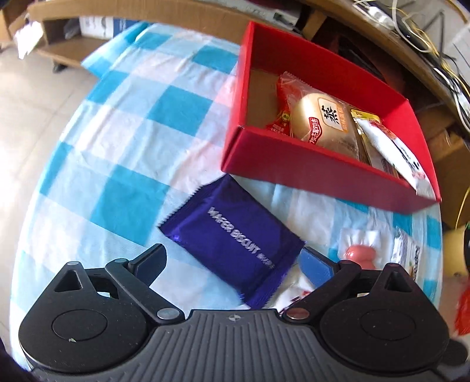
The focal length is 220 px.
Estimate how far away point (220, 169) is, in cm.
19.7
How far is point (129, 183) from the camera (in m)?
0.171
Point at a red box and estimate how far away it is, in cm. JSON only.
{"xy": [255, 151], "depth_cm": 15.9}
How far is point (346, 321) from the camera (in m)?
0.051
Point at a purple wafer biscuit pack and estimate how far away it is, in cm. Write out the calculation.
Pixel: (235, 238)
Edge pixels: (189, 198), (283, 278)
Span in pixels = √((283 − 189)² + (278 − 198)²) = 123 px
True span ≈ 10.2 cm
Distance = focal length × true span / span in pixels = 220 × 10.2 / 123 = 18.2 cm
